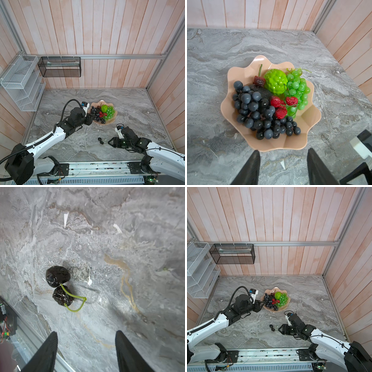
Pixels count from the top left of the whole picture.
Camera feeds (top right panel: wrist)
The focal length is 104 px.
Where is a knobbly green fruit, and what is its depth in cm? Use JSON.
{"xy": [276, 81], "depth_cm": 26.9}
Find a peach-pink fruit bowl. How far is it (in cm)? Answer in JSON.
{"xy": [308, 116], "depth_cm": 29.3}
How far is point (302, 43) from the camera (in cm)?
55.9
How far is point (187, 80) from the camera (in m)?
0.266
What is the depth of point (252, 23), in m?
0.484
